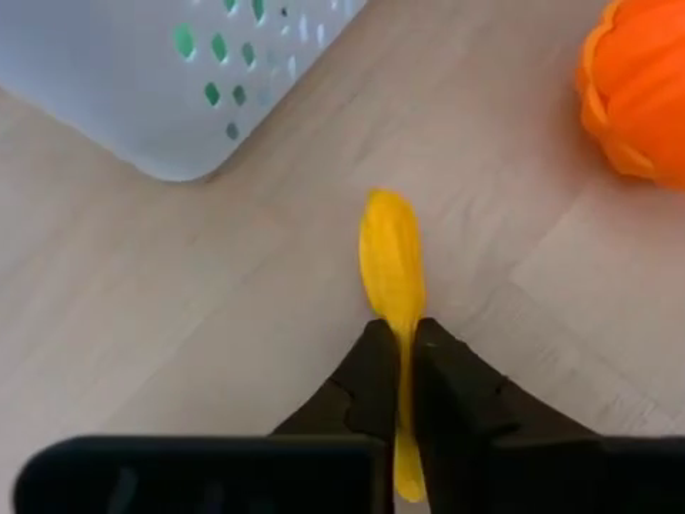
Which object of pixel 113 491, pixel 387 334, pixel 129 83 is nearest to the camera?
pixel 113 491

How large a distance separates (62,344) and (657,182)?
0.446 ft

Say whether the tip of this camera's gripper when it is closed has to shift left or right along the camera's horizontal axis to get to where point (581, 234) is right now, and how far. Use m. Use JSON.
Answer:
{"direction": "right", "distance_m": 0.041}

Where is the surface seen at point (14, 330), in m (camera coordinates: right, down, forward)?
(-0.076, 0.017, 0.106)

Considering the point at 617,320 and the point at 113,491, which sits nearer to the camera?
the point at 113,491

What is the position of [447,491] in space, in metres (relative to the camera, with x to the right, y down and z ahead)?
(0.014, 0.032, 0.063)

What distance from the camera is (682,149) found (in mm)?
88

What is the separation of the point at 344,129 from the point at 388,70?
18 millimetres

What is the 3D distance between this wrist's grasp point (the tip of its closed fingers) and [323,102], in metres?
0.059

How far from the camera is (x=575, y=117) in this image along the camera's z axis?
0.104 metres

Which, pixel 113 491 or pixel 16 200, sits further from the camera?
pixel 16 200

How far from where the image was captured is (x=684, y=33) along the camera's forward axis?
0.083 m

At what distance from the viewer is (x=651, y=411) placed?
0.091 metres

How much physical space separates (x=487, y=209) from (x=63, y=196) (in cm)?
10.0

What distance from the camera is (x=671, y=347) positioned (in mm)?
93

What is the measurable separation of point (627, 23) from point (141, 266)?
11.5cm

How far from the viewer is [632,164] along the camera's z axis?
9.6cm

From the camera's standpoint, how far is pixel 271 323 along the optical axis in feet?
0.329

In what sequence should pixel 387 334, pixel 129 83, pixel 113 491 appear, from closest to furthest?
pixel 113 491 → pixel 129 83 → pixel 387 334

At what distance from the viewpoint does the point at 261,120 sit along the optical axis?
0.361 ft

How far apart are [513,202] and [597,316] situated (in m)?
0.030

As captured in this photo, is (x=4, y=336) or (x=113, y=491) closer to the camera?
(x=113, y=491)

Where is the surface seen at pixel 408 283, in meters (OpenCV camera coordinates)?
(0.014, 0.006, 0.097)

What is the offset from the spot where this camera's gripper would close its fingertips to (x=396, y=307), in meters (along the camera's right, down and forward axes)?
(0.000, -0.010, -0.014)

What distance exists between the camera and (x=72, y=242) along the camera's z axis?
109mm

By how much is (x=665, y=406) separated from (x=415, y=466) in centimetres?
5.4
